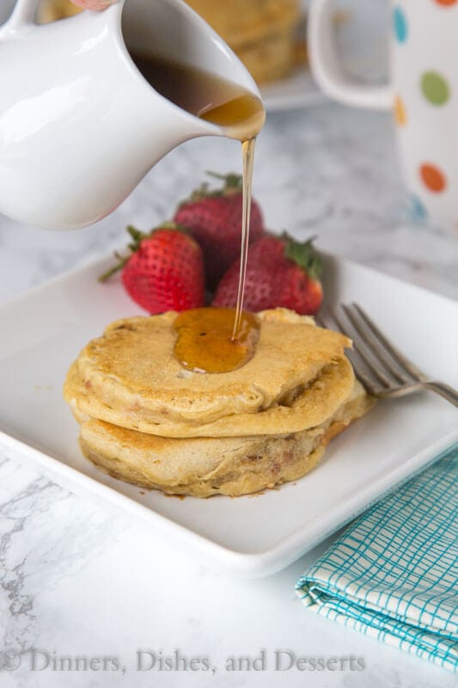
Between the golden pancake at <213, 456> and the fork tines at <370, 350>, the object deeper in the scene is the fork tines.
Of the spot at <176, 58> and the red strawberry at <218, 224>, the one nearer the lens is the spot at <176, 58>.
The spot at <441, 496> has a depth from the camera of 47.9 cm.
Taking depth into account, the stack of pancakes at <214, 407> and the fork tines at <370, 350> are 10.3 cm apart.
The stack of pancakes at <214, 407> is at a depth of 46.4 cm.
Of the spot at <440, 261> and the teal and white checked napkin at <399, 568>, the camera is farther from the spot at <440, 261>.
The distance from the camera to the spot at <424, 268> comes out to 66.1 cm.
